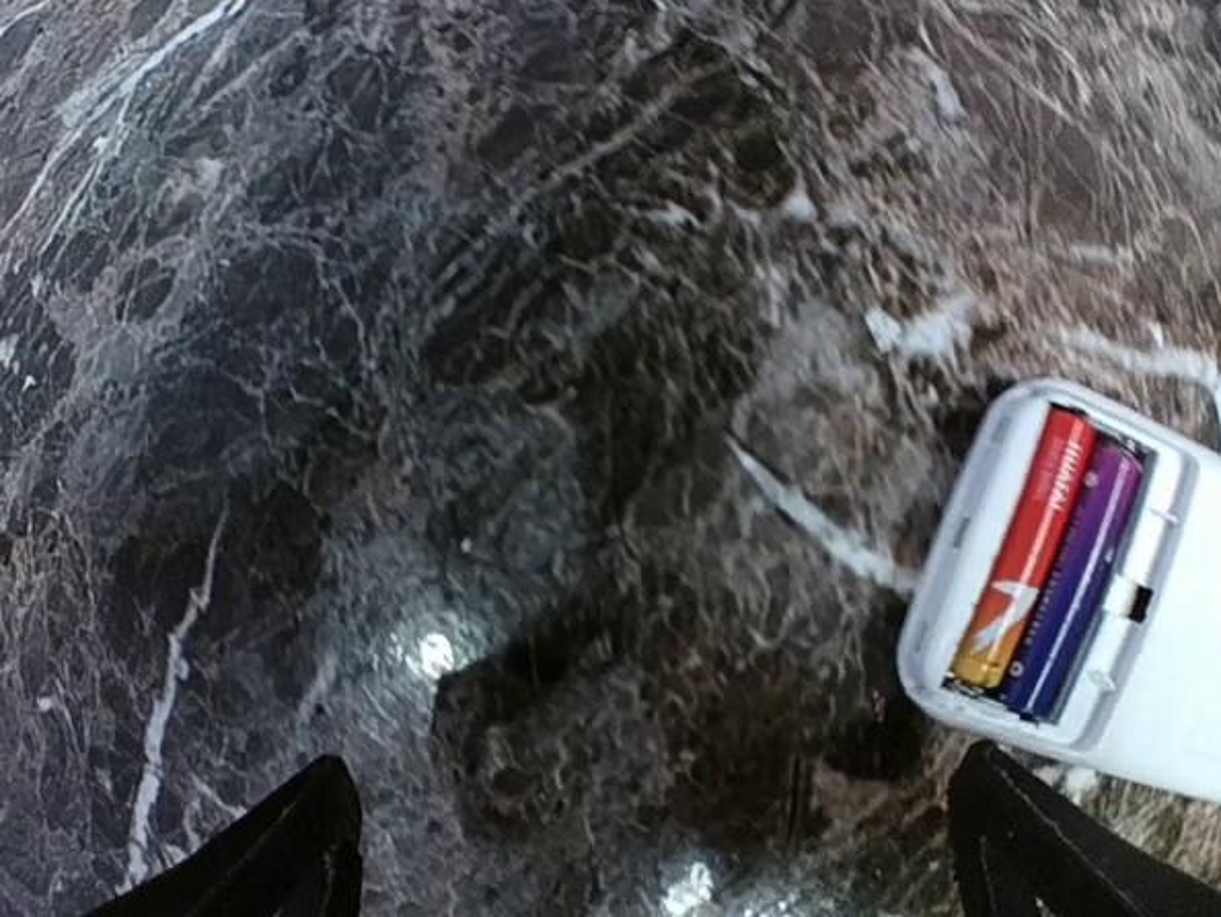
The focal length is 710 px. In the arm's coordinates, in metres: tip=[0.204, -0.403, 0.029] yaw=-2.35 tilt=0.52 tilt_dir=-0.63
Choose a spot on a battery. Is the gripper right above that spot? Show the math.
Battery: at (1057, 469)
Spot straight below the gripper: (664, 761)
Offset right in the picture ≈ 0.060 m
Offset up in the picture ≈ 0.046 m
Picture right, in the arm's axes = (cos(yaw), sin(yaw)) = (cos(-2.35), sin(-2.35)) = (-0.703, -0.711)
Picture up, in the arm's axes = (-sin(yaw), cos(yaw)) = (0.711, -0.703)
Move = offset right × picture right + offset up × picture up = 0.060 × (-0.703, -0.711) + 0.046 × (0.711, -0.703) = (-0.009, -0.075) m
New position = tip + move = (0.204, -0.403) + (-0.009, -0.075) = (0.195, -0.478) m
Length of the move = √((-0.009)² + (-0.075)²) = 0.076 m
Lined up (within 0.02 m)? 0.076 ≥ 0.02, so no
